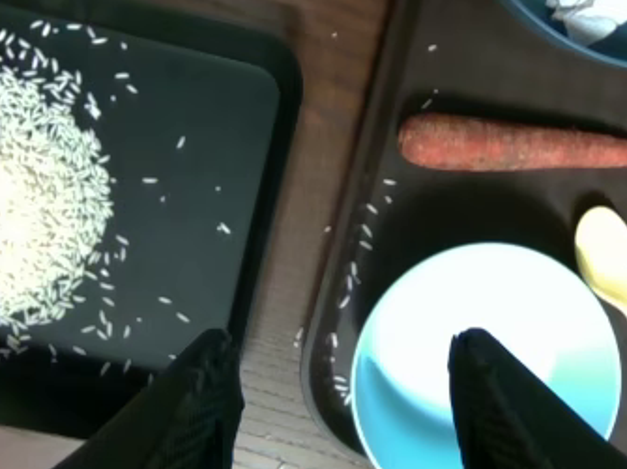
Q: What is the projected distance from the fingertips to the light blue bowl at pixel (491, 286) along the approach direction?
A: 16.1 cm
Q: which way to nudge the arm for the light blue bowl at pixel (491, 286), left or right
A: right
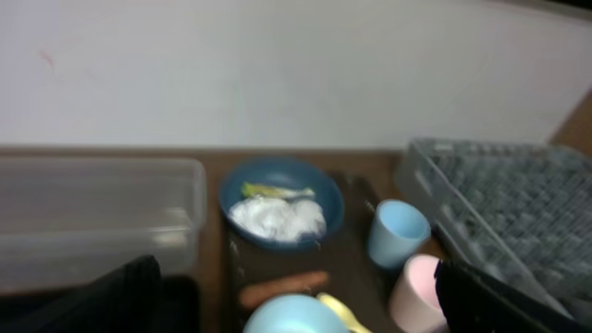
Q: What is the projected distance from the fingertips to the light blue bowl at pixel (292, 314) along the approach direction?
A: 16.3 cm
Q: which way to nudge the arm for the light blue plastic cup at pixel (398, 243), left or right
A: right
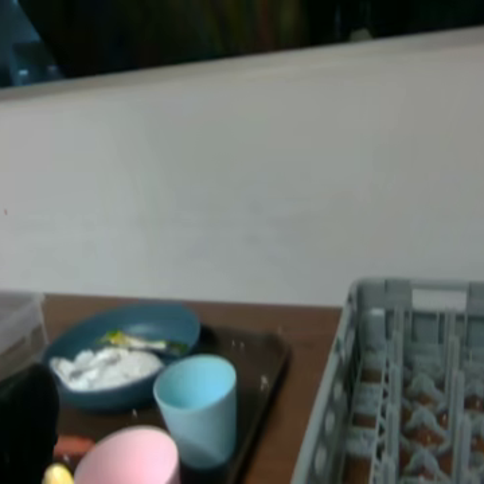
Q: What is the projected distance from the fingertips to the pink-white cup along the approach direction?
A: 17.6 cm
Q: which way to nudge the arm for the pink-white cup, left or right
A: left
